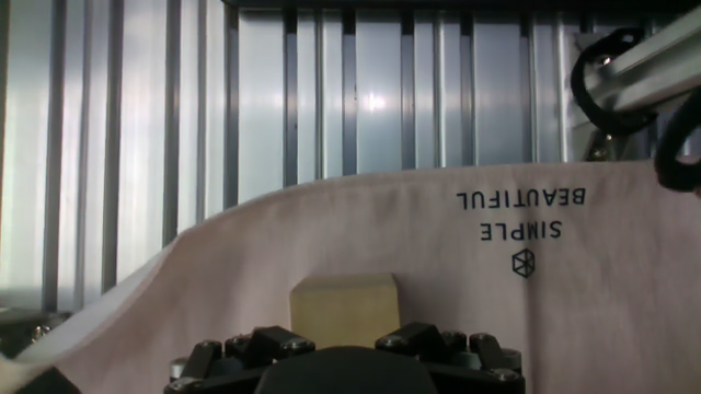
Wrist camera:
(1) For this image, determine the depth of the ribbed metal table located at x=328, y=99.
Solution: The ribbed metal table located at x=328, y=99 sits about 33.5 centimetres away.
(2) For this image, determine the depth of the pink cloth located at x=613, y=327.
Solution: The pink cloth located at x=613, y=327 sits about 31.8 centimetres away.
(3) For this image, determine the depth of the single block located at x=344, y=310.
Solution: The single block located at x=344, y=310 sits about 26.6 centimetres away.
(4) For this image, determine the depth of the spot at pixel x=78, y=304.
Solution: The spot at pixel x=78, y=304 sits about 33.0 centimetres away.
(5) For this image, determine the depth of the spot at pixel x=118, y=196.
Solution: The spot at pixel x=118, y=196 sits about 33.3 centimetres away.
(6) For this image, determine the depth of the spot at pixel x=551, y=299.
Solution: The spot at pixel x=551, y=299 sits about 31.9 centimetres away.
